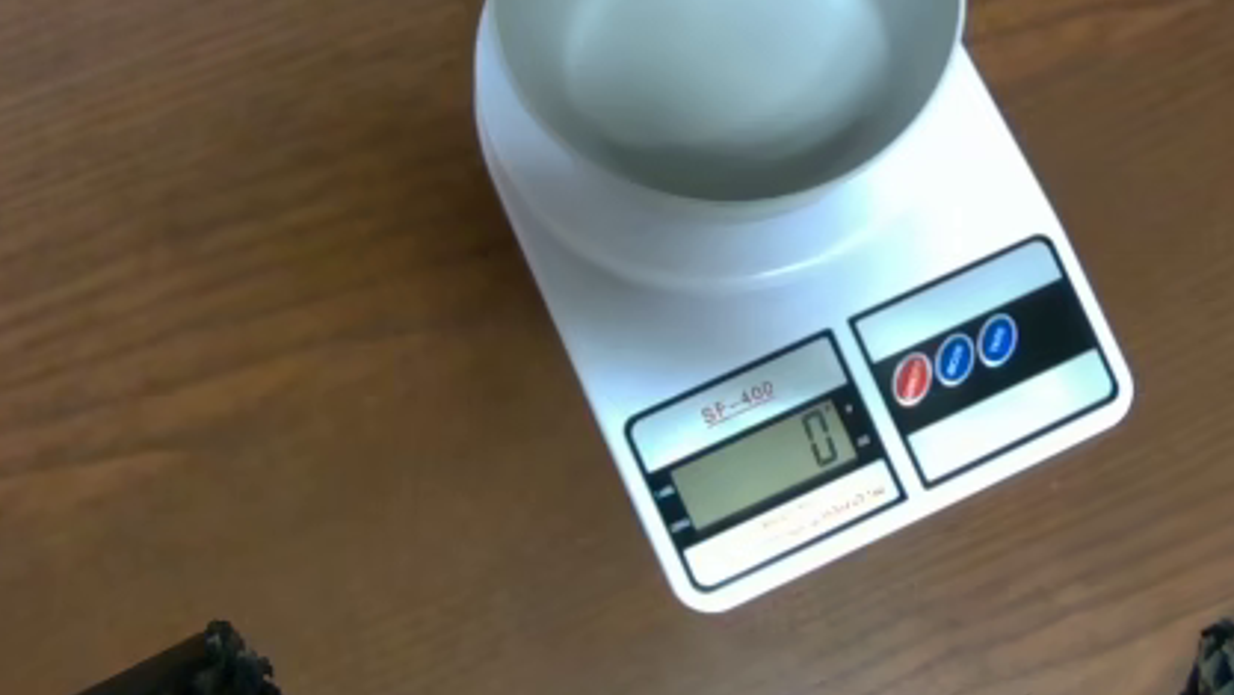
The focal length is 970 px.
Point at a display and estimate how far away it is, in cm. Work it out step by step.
Position in the image: (800, 448)
Endpoints: (685, 501), (844, 427)
Apparent size = sqrt((844 - 685)**2 + (501 - 427)**2) = 175 px
Physical size ~ 5.1 cm
Depth = focal length * physical size / apparent size = 970 * 5.1 / 175 = 28.3 cm
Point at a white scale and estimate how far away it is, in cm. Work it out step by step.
Position in the image: (847, 356)
Endpoints: (563, 338), (1009, 133)
Apparent size = sqrt((1009 - 563)**2 + (338 - 133)**2) = 491 px
Physical size ~ 15.0 cm
Depth = focal length * physical size / apparent size = 970 * 15.0 / 491 = 29.6 cm
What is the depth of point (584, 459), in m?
0.297
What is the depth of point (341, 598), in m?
0.287
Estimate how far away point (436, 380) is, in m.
0.301
